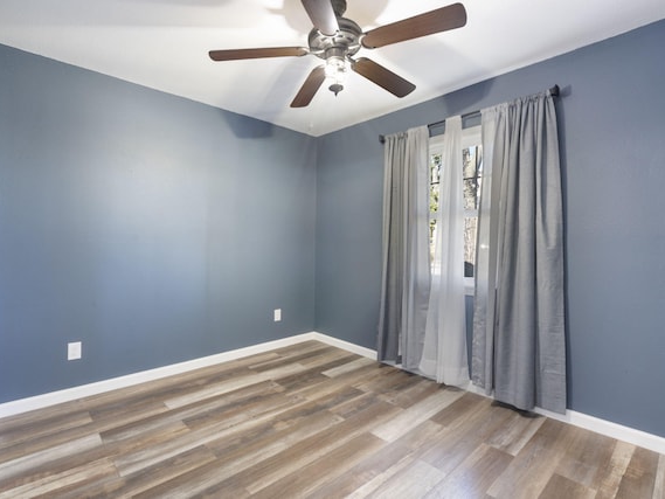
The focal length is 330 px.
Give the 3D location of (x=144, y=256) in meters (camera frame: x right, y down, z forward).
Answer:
(-1.55, 0.06, 2.70)

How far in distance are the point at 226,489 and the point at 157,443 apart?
2.01 ft

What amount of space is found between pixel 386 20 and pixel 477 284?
1.87 m

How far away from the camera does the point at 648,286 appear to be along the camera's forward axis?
1.88 meters

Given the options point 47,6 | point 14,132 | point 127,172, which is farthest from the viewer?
point 127,172

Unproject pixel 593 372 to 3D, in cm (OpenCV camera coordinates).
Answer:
(163, 77, 206)

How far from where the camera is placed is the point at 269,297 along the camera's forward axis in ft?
11.6

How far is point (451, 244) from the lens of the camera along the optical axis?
265 centimetres

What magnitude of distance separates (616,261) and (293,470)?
2.20m

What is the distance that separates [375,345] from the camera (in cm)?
329

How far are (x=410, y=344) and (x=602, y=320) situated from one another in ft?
4.46

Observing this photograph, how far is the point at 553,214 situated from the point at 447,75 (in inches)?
50.2

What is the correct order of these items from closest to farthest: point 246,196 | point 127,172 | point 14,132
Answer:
point 14,132
point 127,172
point 246,196

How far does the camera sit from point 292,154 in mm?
3706

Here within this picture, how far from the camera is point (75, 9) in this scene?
1.84 m

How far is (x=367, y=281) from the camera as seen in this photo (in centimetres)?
340

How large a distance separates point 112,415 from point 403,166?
293 centimetres

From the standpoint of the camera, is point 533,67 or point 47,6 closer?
point 47,6

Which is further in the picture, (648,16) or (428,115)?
(428,115)

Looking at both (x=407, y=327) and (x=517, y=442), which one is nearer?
(x=517, y=442)

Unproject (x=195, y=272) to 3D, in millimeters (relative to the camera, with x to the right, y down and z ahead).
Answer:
(-1249, 214, 2992)

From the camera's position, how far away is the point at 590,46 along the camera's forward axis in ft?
6.78

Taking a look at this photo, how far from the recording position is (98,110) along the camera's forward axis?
2475 mm
